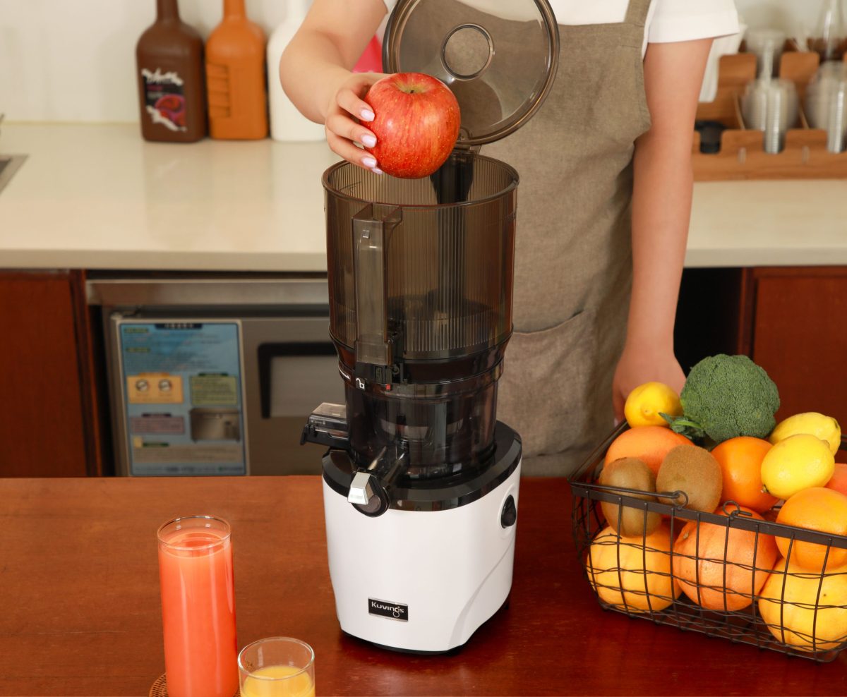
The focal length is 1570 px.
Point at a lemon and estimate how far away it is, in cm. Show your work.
Pixel: (797, 465)
Edge pixels: (761, 481), (831, 451)
Span in pixels = sqrt((831 - 761)^2 + (481 - 451)^2) = 76 px
Physical span ≈ 6.5 cm
Distance = focal length * physical span / span in pixels = 1570 * 6.5 / 76 = 134.3 cm
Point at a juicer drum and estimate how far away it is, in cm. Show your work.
Pixel: (420, 261)
Edge pixels: (352, 367), (481, 156)
Span in pixels = sqrt((481 - 352)^2 + (367 - 156)^2) = 247 px
Physical span ≈ 21.0 cm
Distance = focal length * physical span / span in pixels = 1570 * 21.0 / 247 = 133.5 cm
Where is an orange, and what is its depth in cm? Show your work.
Pixel: (723, 563)
Edge pixels: (673, 565), (776, 560)
Span in pixels = sqrt((776 - 673)^2 + (565 - 560)^2) = 103 px
Physical span ≈ 8.7 cm
Distance = focal length * physical span / span in pixels = 1570 * 8.7 / 103 = 132.6 cm
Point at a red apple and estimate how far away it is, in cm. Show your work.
Pixel: (412, 123)
Edge pixels: (411, 73), (414, 178)
Span in pixels = sqrt((414 - 411)^2 + (178 - 73)^2) = 105 px
Physical span ≈ 9.1 cm
Distance = focal length * physical span / span in pixels = 1570 * 9.1 / 105 = 136.1 cm
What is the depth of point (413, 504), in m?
1.327
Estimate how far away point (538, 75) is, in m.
1.532
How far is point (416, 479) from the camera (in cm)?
135.6
